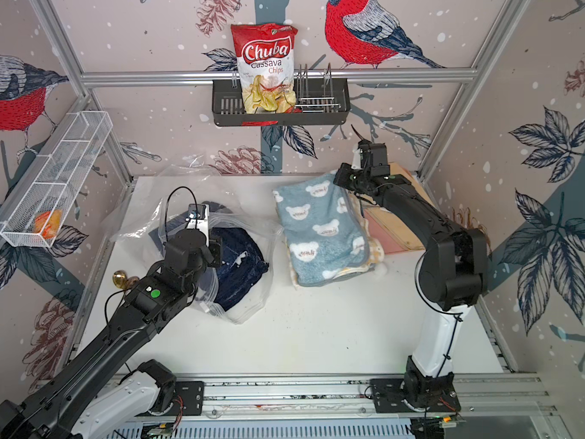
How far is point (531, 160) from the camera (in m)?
0.780
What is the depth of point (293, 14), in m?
0.858
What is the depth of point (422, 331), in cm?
62.7
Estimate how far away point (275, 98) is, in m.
0.891
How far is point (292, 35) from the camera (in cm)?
81.5
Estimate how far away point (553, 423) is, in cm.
72.0
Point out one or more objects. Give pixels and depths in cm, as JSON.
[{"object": "white wire mesh basket", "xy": [39, 210], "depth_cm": 73.2}, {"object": "orange item in basket", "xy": [48, 224], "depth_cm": 67.3}, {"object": "gold spoon", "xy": [117, 277], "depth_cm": 94.2}, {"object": "red cassava chips bag", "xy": [264, 51], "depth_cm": 83.1}, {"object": "aluminium base rail", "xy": [460, 397], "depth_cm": 75.1}]
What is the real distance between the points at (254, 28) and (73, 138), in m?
0.595
